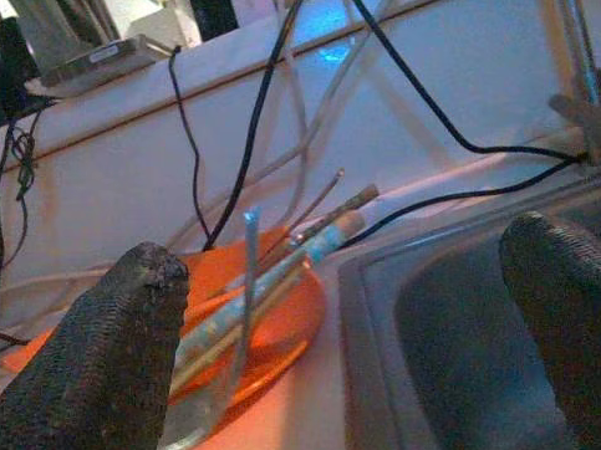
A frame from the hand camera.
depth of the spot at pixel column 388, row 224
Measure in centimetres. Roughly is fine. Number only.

49

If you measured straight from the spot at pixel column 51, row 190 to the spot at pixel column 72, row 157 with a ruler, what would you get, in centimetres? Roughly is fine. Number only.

4

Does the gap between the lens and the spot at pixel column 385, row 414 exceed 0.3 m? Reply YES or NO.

NO

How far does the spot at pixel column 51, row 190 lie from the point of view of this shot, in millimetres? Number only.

525

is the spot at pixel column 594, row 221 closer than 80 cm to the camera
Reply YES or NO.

YES

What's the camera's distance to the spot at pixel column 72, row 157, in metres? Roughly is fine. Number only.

0.51

